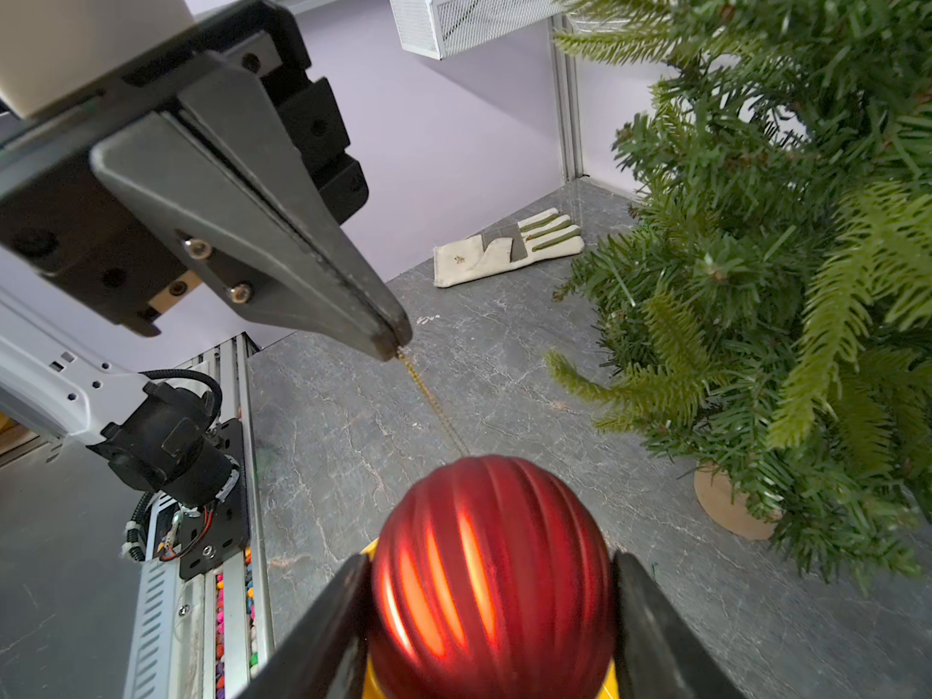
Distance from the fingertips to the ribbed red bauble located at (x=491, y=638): 0.028 m.
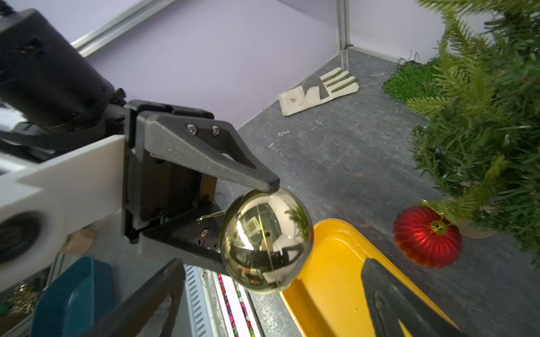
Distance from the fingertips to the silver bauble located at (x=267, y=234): 0.019 m.
